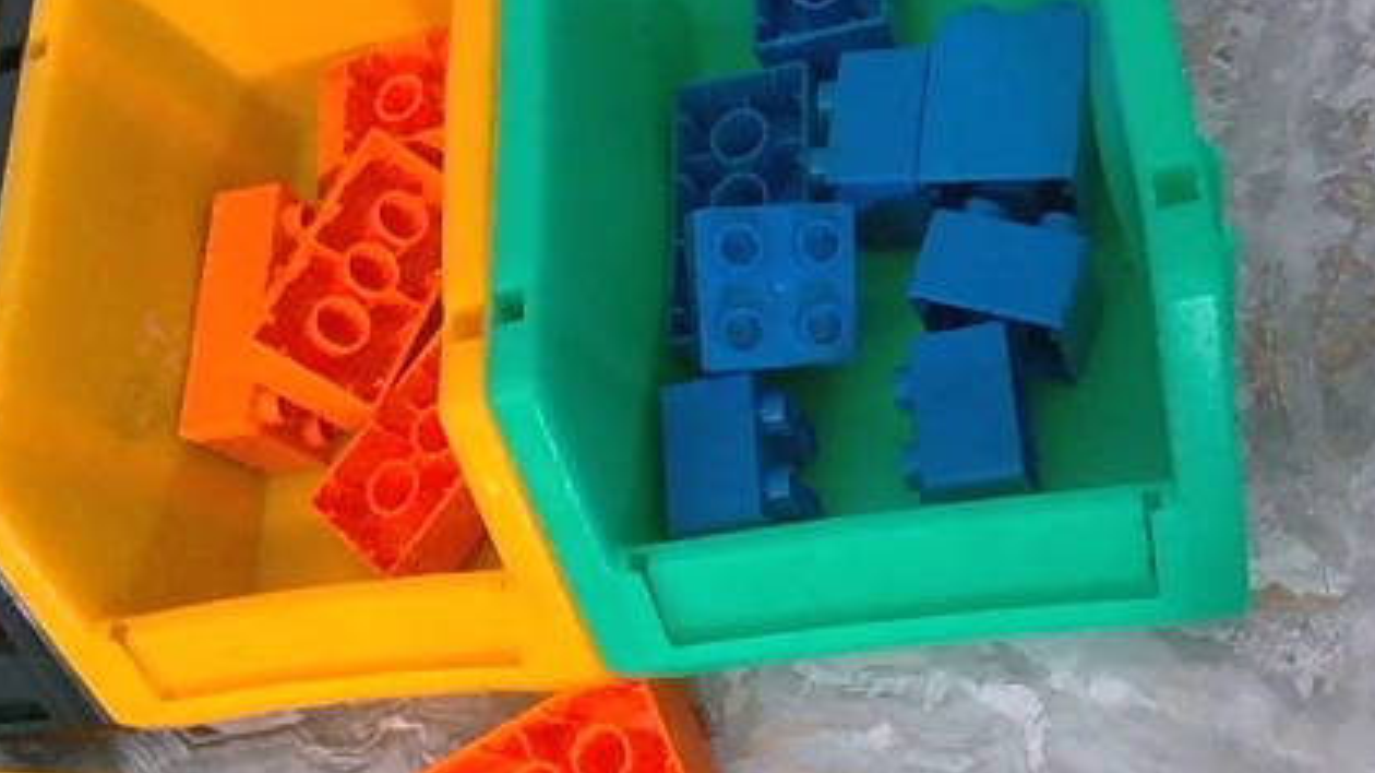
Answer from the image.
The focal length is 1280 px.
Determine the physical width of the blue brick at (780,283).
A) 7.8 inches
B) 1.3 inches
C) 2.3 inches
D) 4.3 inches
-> B
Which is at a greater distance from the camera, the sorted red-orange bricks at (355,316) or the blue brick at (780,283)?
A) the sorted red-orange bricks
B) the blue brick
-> A
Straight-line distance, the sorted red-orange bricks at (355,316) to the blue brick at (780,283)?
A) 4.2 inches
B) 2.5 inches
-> A
